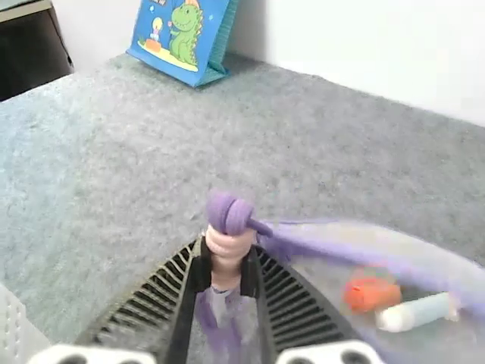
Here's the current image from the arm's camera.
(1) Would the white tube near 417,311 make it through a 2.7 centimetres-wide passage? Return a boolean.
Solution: True
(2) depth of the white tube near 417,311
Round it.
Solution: It's roughly 24 centimetres from the lens.
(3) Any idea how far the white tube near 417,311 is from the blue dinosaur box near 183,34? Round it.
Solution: Around 51 centimetres, point to point.
